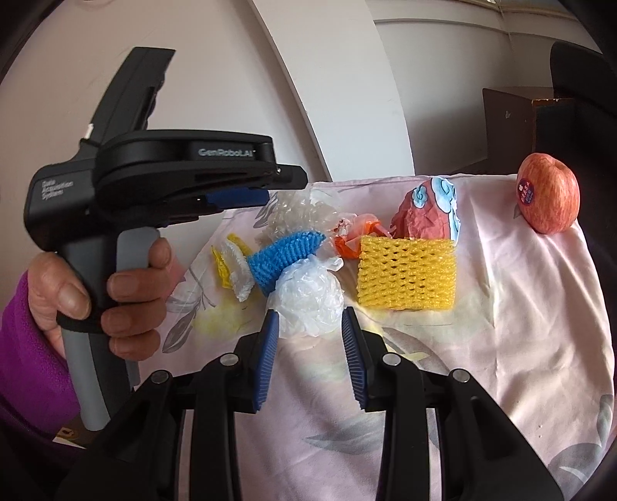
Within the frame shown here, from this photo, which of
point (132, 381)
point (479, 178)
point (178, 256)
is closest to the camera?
point (132, 381)

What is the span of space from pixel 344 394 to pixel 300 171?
0.541ft

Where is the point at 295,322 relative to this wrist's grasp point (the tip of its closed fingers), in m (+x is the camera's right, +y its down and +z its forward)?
(-0.011, 0.013, 0.039)

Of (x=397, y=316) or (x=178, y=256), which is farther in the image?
(x=178, y=256)

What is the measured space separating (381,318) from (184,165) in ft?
0.559

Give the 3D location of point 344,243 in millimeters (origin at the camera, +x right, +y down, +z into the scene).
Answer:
(32, -10, 214)

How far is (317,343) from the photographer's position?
0.183 metres

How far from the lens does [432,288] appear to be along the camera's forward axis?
0.159 m

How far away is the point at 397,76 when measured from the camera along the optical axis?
66.7 cm

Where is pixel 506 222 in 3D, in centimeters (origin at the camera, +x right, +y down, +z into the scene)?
(20.7, -3.3, 18.4)

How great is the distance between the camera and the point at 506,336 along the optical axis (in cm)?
12.2

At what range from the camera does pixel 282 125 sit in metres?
0.628

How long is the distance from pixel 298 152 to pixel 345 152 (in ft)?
0.528

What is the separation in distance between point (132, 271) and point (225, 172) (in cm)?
6.9

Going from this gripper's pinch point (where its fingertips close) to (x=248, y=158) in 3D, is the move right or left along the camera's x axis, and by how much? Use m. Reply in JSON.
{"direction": "left", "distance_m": 0.030}

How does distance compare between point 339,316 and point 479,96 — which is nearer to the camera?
point 339,316

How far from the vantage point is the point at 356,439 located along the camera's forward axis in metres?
0.114

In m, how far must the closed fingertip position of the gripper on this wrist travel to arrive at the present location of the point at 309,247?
0.058

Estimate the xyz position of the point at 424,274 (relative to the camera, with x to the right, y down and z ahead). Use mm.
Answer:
(86, 15, 162)

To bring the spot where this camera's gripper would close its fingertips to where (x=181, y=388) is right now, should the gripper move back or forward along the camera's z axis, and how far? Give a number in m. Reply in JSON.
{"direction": "back", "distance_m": 0.066}

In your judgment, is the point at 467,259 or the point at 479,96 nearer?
the point at 467,259

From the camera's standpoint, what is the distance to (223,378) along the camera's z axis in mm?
67

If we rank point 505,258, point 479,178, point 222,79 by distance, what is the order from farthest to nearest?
point 222,79 → point 479,178 → point 505,258

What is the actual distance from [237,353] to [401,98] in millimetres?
989

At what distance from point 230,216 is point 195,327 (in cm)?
21.9

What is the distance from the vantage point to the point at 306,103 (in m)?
0.509

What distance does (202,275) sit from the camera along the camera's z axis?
0.302 metres
